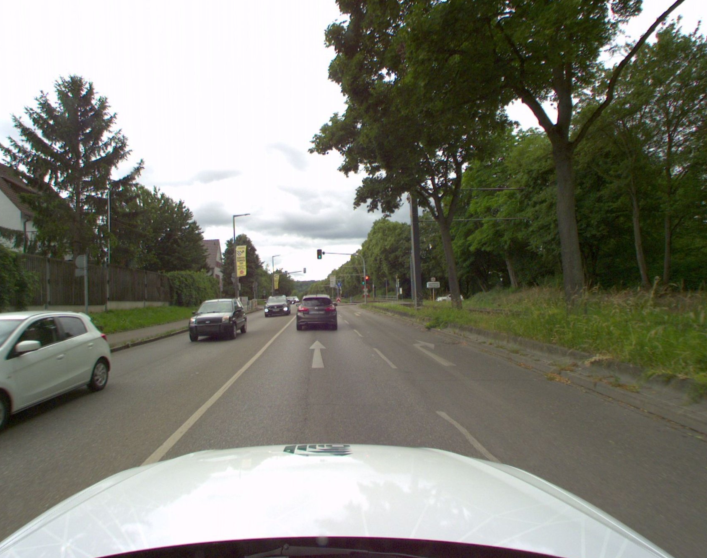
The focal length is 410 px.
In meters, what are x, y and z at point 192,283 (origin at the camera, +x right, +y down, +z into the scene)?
(-14.02, 0.40, 33.63)

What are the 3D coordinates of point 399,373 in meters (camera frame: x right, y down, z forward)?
(0.79, 1.72, 7.58)

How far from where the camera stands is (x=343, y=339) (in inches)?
542

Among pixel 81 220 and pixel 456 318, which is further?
pixel 81 220

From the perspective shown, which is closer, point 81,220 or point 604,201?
point 81,220

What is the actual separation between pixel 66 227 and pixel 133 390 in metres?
20.0

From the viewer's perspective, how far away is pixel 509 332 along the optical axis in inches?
438

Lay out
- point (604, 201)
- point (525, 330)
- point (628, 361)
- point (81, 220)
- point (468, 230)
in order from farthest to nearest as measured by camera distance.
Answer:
point (468, 230), point (604, 201), point (81, 220), point (525, 330), point (628, 361)

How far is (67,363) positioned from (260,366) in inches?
142

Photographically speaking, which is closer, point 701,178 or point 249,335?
point 249,335

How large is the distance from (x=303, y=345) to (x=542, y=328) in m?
6.28

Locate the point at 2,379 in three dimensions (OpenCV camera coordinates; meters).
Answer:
(-4.38, 1.23, 4.58)

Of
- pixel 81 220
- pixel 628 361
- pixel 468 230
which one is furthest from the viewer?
pixel 468 230

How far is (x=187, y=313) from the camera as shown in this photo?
28526mm

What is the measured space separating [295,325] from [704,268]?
21.0 metres

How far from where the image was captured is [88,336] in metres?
6.52

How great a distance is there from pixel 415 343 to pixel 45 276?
616 inches

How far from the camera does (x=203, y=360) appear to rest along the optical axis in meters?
9.64

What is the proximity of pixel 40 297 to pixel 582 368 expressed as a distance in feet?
62.6

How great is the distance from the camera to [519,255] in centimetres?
3929

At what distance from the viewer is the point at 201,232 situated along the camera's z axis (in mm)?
39314

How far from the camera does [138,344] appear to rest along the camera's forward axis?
1398cm

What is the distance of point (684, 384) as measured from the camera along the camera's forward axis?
5582mm
